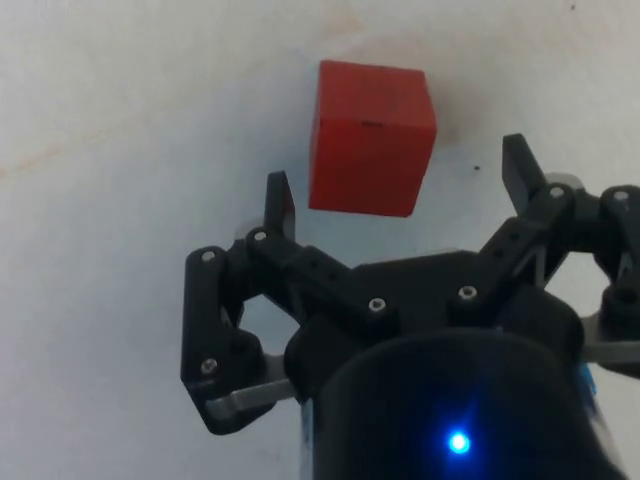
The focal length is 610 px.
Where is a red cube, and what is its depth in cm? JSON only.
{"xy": [374, 125], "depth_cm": 24.3}
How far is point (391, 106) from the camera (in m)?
0.25
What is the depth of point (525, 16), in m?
0.27
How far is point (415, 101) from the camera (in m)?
0.26
